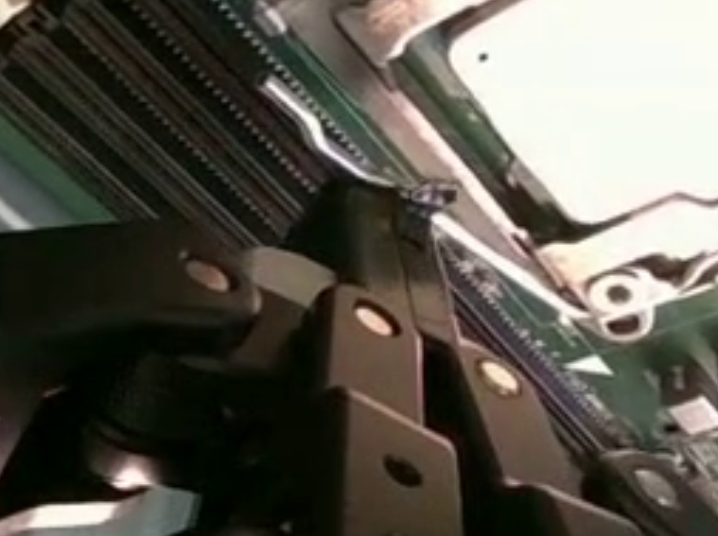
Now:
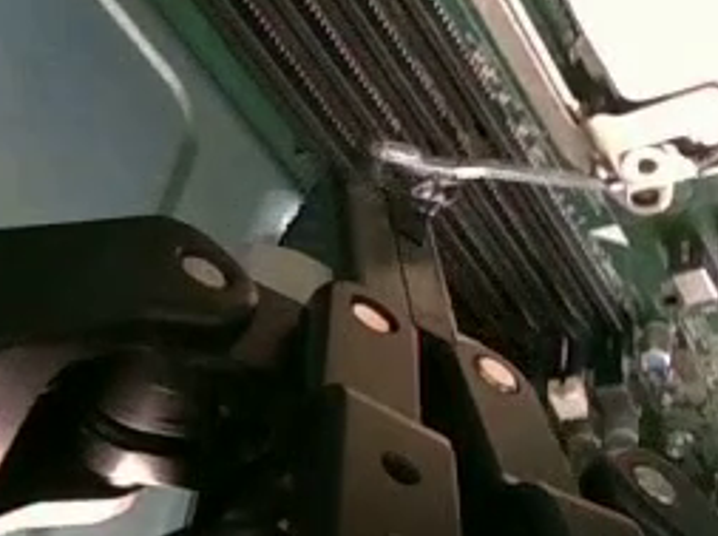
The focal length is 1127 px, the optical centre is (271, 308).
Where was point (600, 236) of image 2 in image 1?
[578, 369]
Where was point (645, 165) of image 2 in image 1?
[616, 293]
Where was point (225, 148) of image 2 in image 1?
hidden
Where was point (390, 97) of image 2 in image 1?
hidden
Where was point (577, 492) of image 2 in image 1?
on the gripper
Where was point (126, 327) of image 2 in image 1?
on the gripper
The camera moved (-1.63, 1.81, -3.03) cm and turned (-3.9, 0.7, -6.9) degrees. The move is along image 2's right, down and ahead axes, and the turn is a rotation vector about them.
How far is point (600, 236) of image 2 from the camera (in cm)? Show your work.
Match in image 1: (578, 369)
Lens distortion: small
Corrected for the turn = (578, 369) rotated by (3.9, -0.7, 6.9) degrees = (558, 328)
Shift in y = 328 - 236 = 92 px
Pixels from centre = 328 - 308 = 20 px
Depth = (focal length * move down - pixels from centre * move ahead) / shift = (1127 * 1.81 - 20 * (-3.03)) / 92 = (2039.87 - (-60.6)) / 92 = 2100.47 / 92 = 22.8 cm
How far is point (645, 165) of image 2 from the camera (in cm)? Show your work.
Match in image 1: (616, 293)
Lens distortion: small
Corrected for the turn = (616, 293) rotated by (3.9, -0.7, 6.9) degrees = (606, 257)
Shift in y = 257 - 165 = 92 px
Pixels from centre = 257 - 308 = -51 px
Depth = (focal length * move down - pixels from centre * move ahead) / shift = (1127 * 1.81 - (-51) * (-3.03)) / 92 = (2039.87 - 154.53) / 92 = 1885.34 / 92 = 20.5 cm
